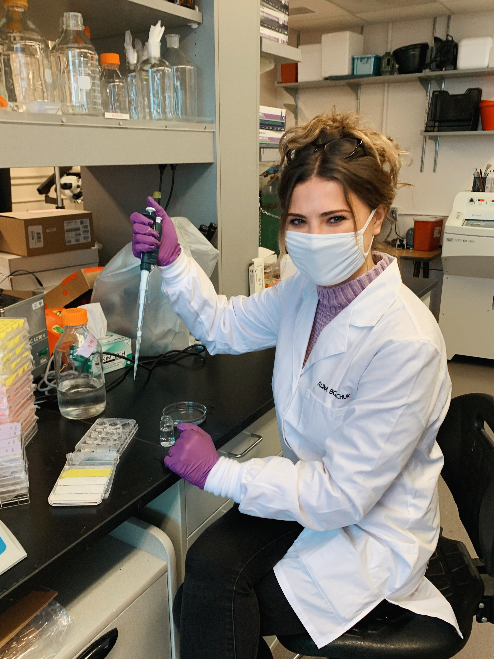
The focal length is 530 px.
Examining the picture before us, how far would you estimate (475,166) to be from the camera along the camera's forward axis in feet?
13.4

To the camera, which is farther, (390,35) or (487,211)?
(390,35)

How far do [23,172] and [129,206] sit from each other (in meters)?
1.81

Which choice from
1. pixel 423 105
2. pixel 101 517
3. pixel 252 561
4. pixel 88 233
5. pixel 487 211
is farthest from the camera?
pixel 423 105

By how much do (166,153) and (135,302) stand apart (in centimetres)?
42

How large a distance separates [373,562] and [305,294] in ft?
1.92

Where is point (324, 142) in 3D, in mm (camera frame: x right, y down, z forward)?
(151, -366, 1034)

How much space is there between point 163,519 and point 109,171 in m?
1.31

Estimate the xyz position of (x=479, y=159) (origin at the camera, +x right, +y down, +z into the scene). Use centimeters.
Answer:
(178, -130, 406)

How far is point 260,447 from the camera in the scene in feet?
4.34

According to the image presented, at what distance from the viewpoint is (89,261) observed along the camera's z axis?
1.94 metres

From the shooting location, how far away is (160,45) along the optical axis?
1.54m

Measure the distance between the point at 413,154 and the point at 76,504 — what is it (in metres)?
4.24

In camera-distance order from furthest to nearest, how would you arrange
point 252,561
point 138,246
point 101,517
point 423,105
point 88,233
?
point 423,105 > point 88,233 > point 138,246 > point 252,561 > point 101,517

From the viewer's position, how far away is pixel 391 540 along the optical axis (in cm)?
95

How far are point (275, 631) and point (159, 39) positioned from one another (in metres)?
1.45

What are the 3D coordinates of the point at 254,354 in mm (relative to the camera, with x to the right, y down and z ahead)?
(22, 73, 1548)

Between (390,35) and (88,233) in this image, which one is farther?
(390,35)

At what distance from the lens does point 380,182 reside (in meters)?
1.04

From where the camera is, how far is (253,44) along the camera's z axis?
1713 mm

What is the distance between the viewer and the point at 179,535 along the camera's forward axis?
109 cm

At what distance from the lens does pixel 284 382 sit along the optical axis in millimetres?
1144

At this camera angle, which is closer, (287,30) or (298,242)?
(298,242)
